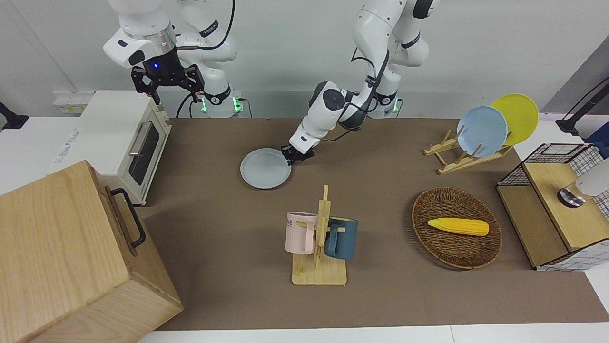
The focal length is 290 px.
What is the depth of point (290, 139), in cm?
88.8
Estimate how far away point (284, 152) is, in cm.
100.0
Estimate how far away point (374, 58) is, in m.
0.848
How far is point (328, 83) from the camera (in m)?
0.891
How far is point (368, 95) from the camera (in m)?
0.894
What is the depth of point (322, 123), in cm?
84.3
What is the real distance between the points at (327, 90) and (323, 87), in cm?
6.7
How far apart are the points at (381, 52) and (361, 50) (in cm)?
5.8
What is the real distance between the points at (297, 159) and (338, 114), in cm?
28.6
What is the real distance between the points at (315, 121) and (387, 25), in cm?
33.1
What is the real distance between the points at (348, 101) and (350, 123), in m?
0.069
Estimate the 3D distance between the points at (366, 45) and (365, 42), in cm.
0.8
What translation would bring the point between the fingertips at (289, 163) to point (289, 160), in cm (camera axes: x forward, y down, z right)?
-2.8, -1.0, 0.1
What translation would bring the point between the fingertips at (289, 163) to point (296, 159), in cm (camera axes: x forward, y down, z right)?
-3.9, -1.3, 2.8
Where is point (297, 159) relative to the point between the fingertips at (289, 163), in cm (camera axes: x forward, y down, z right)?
-3.9, -1.4, 3.0
